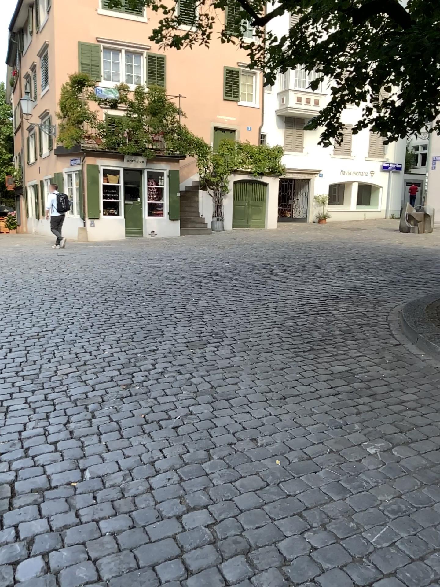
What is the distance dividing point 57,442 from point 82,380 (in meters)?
0.99

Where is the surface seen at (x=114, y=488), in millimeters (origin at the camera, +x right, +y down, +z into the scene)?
(-537, 992, 2455)

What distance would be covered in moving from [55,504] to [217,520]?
79cm

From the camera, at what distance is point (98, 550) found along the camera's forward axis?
2.02m

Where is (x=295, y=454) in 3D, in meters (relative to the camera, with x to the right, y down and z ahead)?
(0.42, 0.92, 2.75)

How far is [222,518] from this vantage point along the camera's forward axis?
2.21 meters

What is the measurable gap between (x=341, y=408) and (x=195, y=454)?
3.78ft

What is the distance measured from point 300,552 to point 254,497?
1.33 ft

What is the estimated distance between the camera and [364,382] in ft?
12.5

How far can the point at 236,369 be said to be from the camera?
161 inches

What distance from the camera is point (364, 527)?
7.04ft

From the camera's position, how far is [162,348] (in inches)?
182

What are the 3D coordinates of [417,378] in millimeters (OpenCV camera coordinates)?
(1576, 695, 3910)

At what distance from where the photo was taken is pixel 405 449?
2789 mm

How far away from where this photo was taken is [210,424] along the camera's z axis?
3115 mm

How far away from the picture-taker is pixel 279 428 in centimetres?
305
